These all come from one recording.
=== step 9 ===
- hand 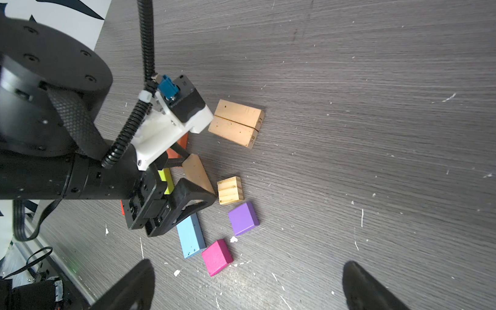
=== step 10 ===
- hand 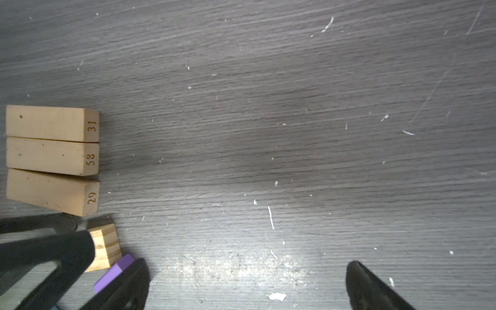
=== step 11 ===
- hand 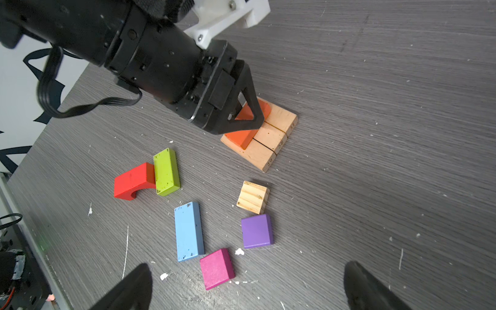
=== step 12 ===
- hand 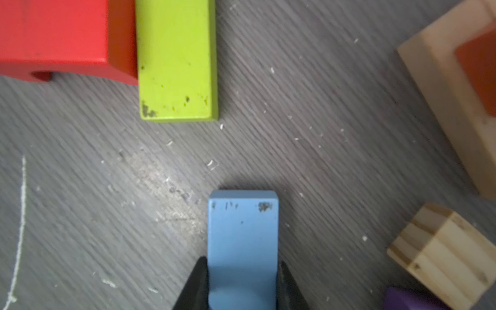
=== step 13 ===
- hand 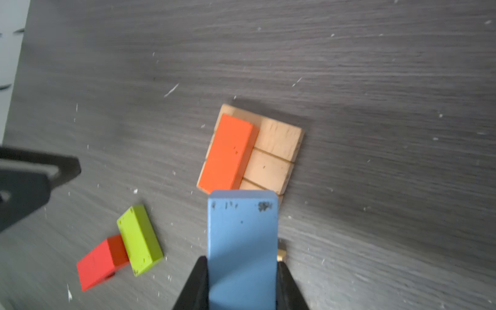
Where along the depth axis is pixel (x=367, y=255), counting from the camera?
around 14.0 cm
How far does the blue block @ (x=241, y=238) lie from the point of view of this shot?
around 7.9 cm
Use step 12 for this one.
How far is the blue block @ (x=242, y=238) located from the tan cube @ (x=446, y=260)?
around 8.3 cm
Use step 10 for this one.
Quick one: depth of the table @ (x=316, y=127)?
around 14.7 cm
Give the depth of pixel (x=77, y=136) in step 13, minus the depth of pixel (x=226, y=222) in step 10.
14.1 cm
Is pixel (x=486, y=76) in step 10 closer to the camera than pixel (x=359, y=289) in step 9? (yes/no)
no
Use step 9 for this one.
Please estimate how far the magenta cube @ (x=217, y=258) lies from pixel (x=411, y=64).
around 30.0 cm
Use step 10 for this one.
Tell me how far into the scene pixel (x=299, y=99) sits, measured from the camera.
around 14.8 cm
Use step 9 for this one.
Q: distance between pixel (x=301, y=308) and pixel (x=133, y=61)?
around 54.8 cm
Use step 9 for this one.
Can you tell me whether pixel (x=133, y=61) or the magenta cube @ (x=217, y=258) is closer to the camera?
the magenta cube @ (x=217, y=258)
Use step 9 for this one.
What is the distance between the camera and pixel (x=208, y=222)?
around 29.0 cm
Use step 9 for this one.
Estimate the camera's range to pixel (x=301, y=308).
around 21.5 cm
